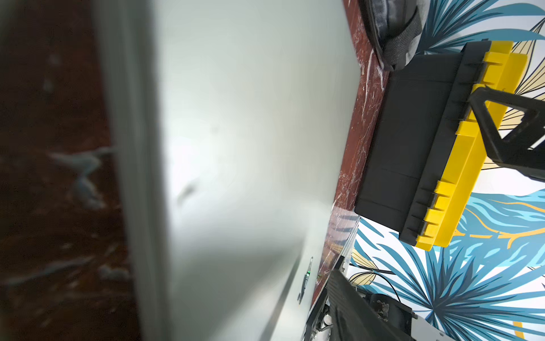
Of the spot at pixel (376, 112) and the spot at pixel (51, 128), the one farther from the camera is the spot at pixel (376, 112).
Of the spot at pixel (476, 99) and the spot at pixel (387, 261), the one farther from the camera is the spot at pixel (387, 261).
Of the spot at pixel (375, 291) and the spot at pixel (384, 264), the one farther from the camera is the spot at pixel (384, 264).
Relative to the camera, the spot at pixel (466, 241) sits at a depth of 50.8 centimetres.
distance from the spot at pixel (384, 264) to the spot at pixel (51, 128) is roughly 81.3 centimetres
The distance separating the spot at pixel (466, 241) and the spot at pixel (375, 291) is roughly 65.7 centimetres.
